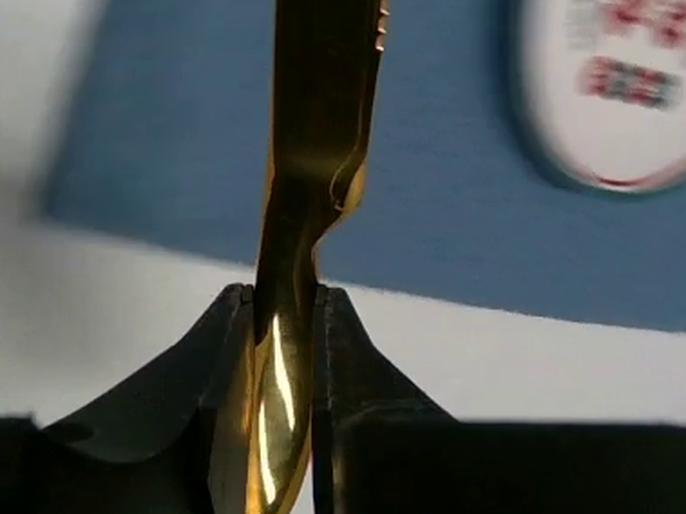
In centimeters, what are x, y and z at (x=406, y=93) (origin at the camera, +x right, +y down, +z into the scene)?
(2.4, -6.4, 27.5)

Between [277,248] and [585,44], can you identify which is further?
[585,44]

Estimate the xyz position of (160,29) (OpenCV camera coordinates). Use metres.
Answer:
(-0.057, -0.071, 0.217)

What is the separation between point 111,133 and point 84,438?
0.17 m

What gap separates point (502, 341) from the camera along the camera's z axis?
1.242 ft

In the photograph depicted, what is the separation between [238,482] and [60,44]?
0.15 metres

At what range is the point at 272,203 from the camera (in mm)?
132

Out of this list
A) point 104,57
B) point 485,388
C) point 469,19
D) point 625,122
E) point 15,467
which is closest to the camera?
point 15,467

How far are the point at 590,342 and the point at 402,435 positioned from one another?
415 millimetres

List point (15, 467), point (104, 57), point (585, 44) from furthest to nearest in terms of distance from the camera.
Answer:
point (585, 44) → point (104, 57) → point (15, 467)

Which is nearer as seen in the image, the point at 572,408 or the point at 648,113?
the point at 648,113

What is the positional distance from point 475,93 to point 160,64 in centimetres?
13.3

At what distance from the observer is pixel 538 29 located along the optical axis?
289 mm

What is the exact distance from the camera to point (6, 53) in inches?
7.84

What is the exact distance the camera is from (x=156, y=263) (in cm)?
25.5

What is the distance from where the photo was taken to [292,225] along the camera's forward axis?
0.437 ft

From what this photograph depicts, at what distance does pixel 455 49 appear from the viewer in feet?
0.91

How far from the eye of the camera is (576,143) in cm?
32.5

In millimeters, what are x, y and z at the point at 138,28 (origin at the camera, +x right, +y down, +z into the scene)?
(-63, -71, 214)

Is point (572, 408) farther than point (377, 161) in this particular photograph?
Yes

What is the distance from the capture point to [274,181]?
5.11 inches

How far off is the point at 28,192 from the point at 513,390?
0.28 meters
